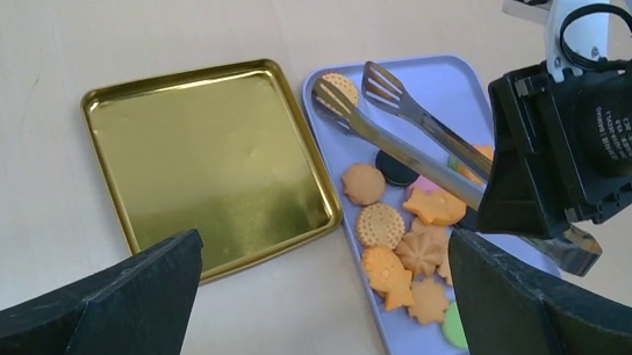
<question>Under 200 mm from my fingertips to the gold tray near [208, 150]?</question>
<answer>No</answer>
<question>Please say distance from gripper finger tip until the lilac tray near [440, 82]. Answer in mm.</question>
<answer>approx 405 mm</answer>
